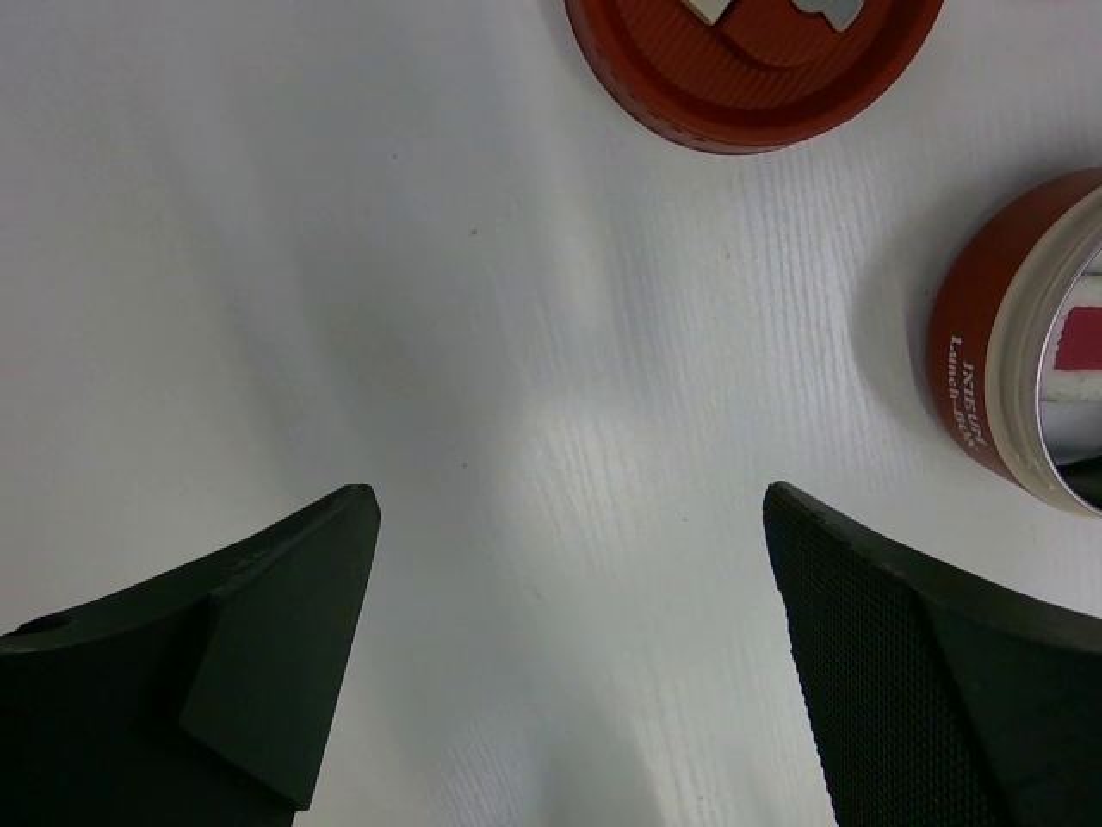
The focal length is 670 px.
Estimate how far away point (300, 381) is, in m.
0.226
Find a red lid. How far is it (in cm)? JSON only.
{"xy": [770, 76], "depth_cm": 20.3}
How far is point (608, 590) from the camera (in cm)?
26.0
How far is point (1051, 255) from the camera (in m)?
0.199
